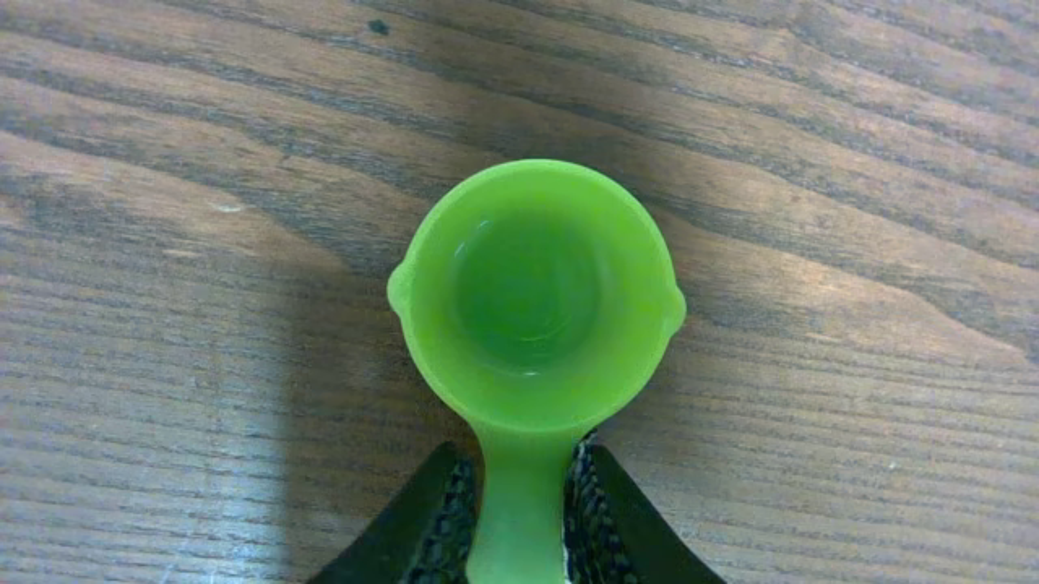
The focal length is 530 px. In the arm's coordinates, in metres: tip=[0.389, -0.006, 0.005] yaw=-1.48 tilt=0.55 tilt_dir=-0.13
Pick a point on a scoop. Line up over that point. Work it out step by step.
Scoop: pixel (539, 300)
Spot straight below the gripper: (518, 479)
Gap right in the picture ≈ 0.004 m
Gap up in the picture ≈ 0.033 m
Picture right, in the arm's axes = (cos(yaw), sin(yaw)) = (cos(-1.48), sin(-1.48)) = (0.091, -0.996)
Picture up, in the arm's axes = (-sin(yaw), cos(yaw)) = (0.996, 0.091)
Move = gap right × picture right + gap up × picture up = 0.004 × (0.091, -0.996) + 0.033 × (0.996, 0.091) = (0.033, -0.001) m
New position = tip + move = (0.389, -0.006) + (0.033, -0.001) = (0.422, -0.007) m
Distance to move = √(0.033² + (-0.001)²) = 0.033 m
Lined up before the move (within 0.02 m)? 0.033 ≥ 0.02, so no
